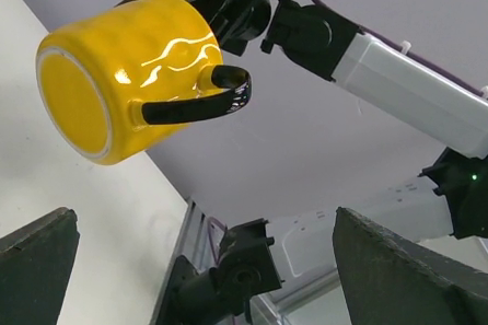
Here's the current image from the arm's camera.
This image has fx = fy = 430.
Q1. The yellow mug — depth, in inches? Answer in a sentence.
A1. The yellow mug sits about 8.8 inches away.

Q2. How long is the yellow mug at its longest point, in inches? Answer in a sentence.
A2. I'd put the yellow mug at 4.4 inches.

Q3. How wide is the yellow mug where the fingers would close on it, in inches? Answer in a sentence.
A3. I'd put it at 3.1 inches.

